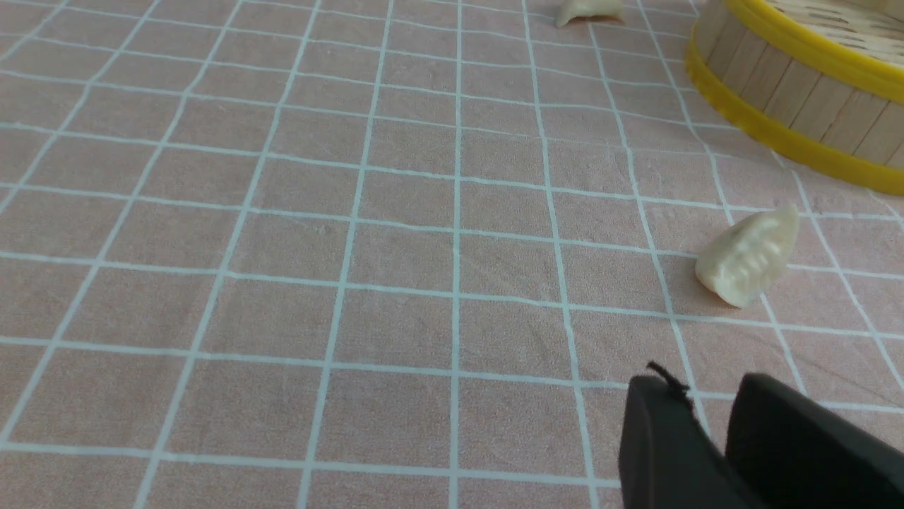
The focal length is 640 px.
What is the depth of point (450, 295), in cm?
27.2
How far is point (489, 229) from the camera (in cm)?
30.4
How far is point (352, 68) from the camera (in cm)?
38.8
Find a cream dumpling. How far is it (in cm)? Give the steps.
Location: (748, 255)
Edge pixels: (731, 227), (778, 276)
Size in pixels = sqrt((778 - 731)^2 + (276 - 227)^2) = 68 px
True size: about 3.2 cm
Depth = focal length * true size / size in pixels = 640 * 3.2 / 68 = 30.1 cm
